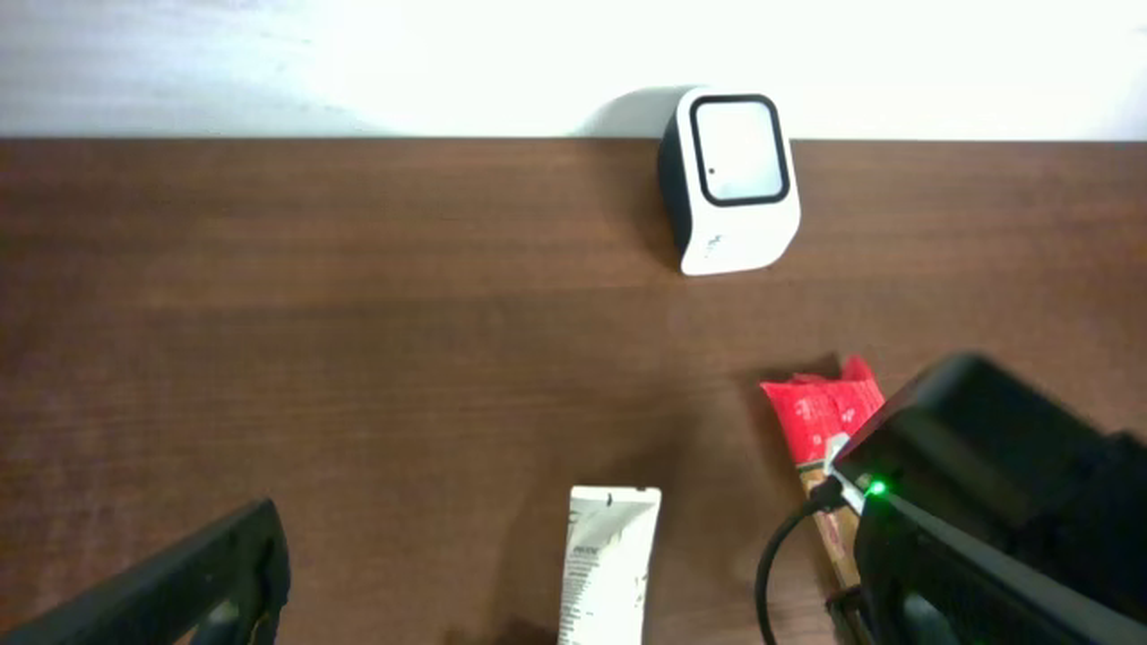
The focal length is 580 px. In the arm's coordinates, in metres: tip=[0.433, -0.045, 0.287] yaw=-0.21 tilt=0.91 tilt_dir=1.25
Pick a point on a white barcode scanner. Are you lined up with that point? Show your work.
White barcode scanner: pixel (726, 178)
Going straight down, the gripper lands at: (504, 585)
Gap right in the picture ~ 0.147 m
Gap up in the picture ~ 0.282 m
Picture right, in the arm's axes = (cos(yaw), sin(yaw)) = (cos(-0.21), sin(-0.21)) = (0.978, -0.208)
Picture up, in the arm's axes = (-sin(yaw), cos(yaw)) = (0.208, 0.978)
Move = gap right * picture right + gap up * picture up = 0.147 * (0.978, -0.208) + 0.282 * (0.208, 0.978) = (0.202, 0.245) m
Target = tip + move = (0.433, -0.045) + (0.202, 0.245) = (0.635, 0.200) m
Distance to move = sqrt(0.202**2 + 0.245**2) = 0.318 m
Lined up (within 0.02 m)? 0.318 >= 0.02, so no
